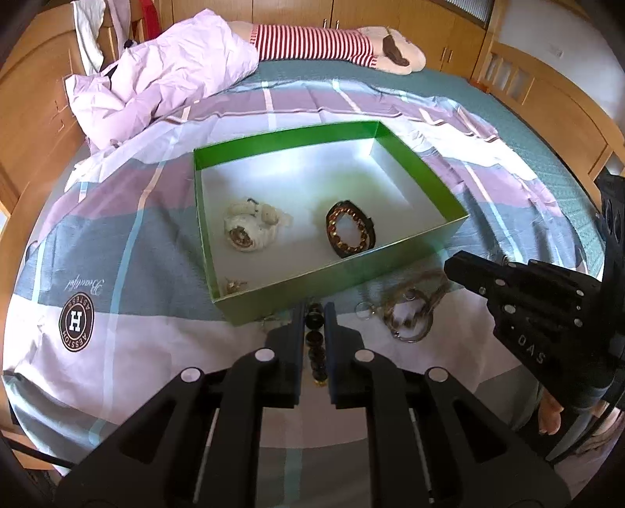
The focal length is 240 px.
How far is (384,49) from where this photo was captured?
711mm

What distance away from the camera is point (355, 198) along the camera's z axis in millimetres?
320

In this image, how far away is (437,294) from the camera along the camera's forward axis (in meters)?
0.25

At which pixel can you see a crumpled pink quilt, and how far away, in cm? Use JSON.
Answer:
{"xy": [163, 85], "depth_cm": 38.5}

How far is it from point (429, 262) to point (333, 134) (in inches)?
8.58

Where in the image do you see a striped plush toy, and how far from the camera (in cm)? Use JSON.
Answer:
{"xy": [313, 43], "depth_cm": 69.7}

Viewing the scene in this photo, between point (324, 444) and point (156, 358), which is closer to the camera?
point (324, 444)

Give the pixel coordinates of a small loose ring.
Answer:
(364, 310)

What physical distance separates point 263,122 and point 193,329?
15.44 inches

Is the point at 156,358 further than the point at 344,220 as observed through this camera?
No

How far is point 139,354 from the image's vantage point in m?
0.18

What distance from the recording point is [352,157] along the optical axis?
0.36 meters

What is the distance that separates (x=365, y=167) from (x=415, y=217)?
115 mm

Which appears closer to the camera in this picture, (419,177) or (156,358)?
(156,358)

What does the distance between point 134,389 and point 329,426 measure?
0.649 feet

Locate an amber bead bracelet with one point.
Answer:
(349, 228)

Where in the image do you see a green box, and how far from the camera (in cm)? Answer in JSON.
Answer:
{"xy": [413, 243], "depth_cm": 21.7}

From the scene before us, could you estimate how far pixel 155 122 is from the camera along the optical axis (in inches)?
15.42

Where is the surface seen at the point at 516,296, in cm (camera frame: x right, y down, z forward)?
(12.2, 2.8, 10.3)

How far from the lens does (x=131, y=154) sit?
32.2cm

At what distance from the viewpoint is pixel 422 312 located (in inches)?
9.38

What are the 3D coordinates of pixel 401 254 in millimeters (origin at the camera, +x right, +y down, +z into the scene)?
(89, 5, 227)

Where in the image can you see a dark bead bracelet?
(315, 338)
